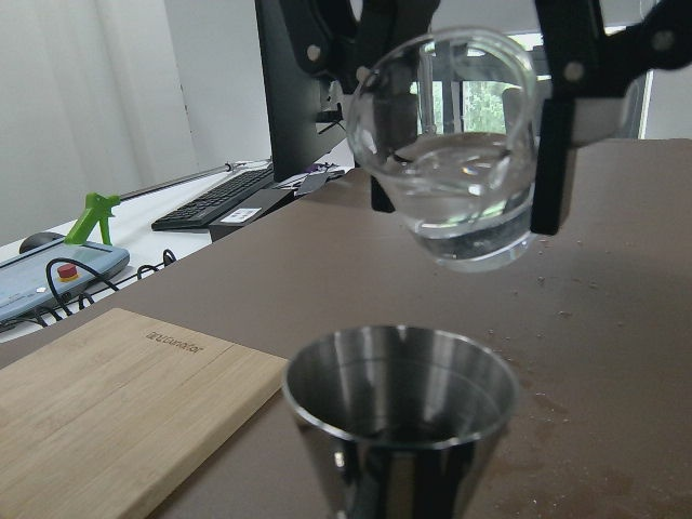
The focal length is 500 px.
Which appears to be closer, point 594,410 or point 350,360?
point 350,360

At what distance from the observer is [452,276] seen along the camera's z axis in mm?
580

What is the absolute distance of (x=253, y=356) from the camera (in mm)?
436

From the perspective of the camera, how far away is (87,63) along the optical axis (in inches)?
88.85

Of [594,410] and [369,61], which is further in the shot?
[594,410]

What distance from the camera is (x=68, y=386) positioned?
0.418 m

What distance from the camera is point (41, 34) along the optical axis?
226.9 cm

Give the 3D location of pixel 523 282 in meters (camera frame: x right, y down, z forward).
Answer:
(0.194, 0.022, 0.552)

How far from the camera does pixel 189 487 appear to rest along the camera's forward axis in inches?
13.11

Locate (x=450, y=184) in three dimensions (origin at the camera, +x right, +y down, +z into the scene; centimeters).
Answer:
(2.9, -2.2, 14.0)

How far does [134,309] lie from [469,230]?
20.08 inches

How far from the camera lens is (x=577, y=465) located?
0.321 metres

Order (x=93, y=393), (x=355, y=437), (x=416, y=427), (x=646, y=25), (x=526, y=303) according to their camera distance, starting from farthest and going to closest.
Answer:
(x=526, y=303), (x=93, y=393), (x=416, y=427), (x=355, y=437), (x=646, y=25)

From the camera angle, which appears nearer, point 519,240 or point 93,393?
point 519,240

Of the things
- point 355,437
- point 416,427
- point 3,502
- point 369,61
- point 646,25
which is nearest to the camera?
point 646,25

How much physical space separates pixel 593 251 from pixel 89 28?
234.5 cm

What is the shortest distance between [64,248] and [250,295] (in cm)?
60.2

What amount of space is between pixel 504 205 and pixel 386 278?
0.452 m

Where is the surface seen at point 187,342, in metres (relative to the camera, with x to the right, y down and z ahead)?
(-0.147, 0.074, 0.466)

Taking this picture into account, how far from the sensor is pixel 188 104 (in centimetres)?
219.9

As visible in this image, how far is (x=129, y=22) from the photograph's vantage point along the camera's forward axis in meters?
2.119

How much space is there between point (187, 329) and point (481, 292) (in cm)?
30.5

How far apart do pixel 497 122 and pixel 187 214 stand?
3.563ft
